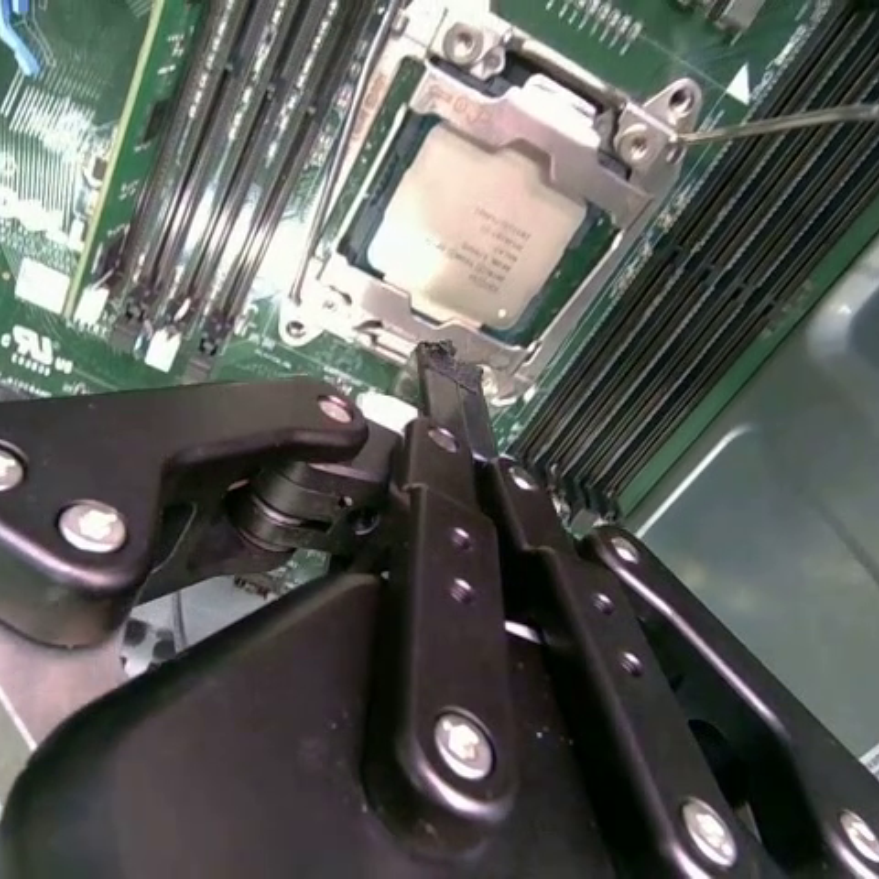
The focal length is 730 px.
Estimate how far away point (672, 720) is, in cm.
8.1
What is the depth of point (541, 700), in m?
0.09
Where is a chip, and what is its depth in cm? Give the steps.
Location: (477, 229)
Edge pixels: (427, 315), (519, 153)
Size in pixels = √((519 − 427)² + (315 − 153)²) = 186 px
Actual size ≈ 4.5 cm
Distance from the camera = focal length × actual size ÷ size in pixels = 730 × 4.5 ÷ 186 = 17.7 cm
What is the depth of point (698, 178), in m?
0.17
